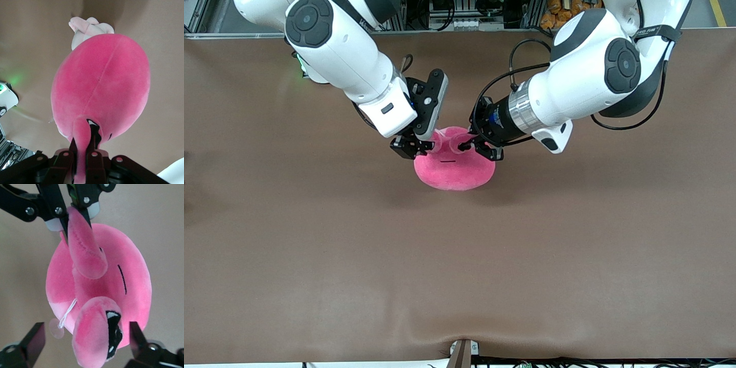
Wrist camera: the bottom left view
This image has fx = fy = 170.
Which way, and how far, should the hand shift sideways to be centered on the pink toy located at column 130, row 274 in cm? Answer in a sentence.
Answer:
The left/right displacement of the pink toy located at column 130, row 274 relative to the tool tip is 4.9 cm right.
How much approach distance remains between the fingertips and the pink toy located at column 130, row 274 in cm? Answer in a sentence.
Answer:
For the fingertips to be even with the pink toy located at column 130, row 274, the arm must advance 3.1 cm.
